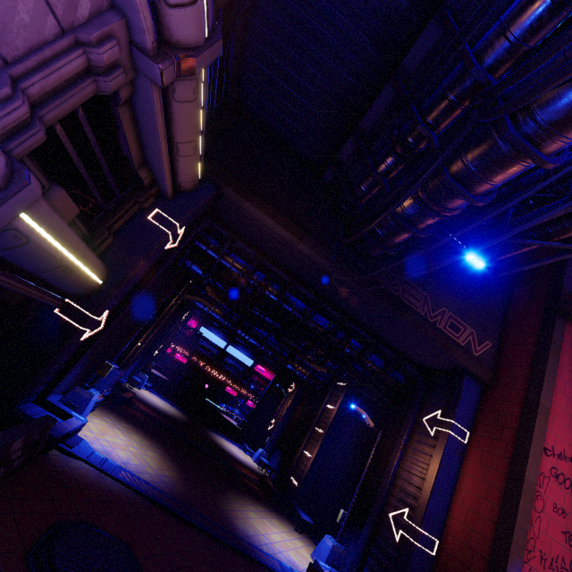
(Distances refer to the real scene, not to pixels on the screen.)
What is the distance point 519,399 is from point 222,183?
13308 mm

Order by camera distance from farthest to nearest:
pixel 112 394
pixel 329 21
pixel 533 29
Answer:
pixel 112 394
pixel 329 21
pixel 533 29

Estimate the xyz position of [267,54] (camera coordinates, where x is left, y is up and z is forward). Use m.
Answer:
(0.59, 7.45, 9.22)

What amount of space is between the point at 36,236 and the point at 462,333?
46.0 ft

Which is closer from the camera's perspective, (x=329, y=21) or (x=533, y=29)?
(x=533, y=29)

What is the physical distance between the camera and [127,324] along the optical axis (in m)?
13.7

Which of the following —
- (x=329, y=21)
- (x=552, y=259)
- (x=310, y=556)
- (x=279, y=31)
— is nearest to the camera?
(x=329, y=21)

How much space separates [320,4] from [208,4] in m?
3.86

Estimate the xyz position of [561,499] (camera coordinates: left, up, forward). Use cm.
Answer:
(-881, -681, 914)

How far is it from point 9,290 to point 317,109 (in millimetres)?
10344

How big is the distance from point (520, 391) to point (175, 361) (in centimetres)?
5401

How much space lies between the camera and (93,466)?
8141 mm

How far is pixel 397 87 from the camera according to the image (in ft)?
24.1

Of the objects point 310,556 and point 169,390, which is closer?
point 310,556

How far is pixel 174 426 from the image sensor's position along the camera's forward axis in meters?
18.1

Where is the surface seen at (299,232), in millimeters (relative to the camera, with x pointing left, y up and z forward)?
(-516, 1981, 10656)

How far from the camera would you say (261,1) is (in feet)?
26.6

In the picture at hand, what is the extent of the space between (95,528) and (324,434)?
14.6m

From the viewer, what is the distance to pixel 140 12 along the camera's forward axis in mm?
4617

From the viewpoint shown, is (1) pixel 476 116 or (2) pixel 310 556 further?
(2) pixel 310 556

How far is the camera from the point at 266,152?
37.4 feet

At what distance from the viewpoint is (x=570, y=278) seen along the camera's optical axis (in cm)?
1179

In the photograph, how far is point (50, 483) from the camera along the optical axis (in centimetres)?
648
